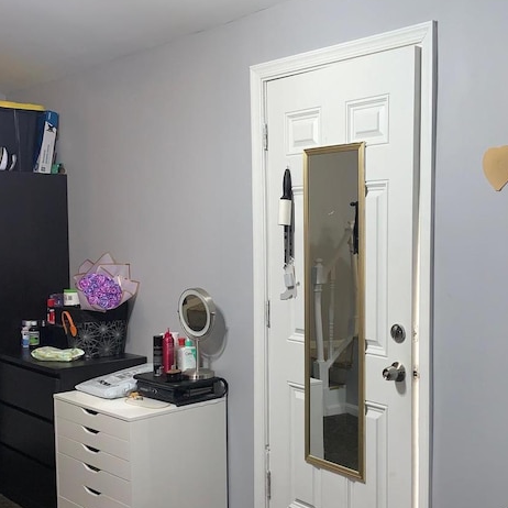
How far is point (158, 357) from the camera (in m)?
3.311
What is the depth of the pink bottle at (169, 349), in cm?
328.9
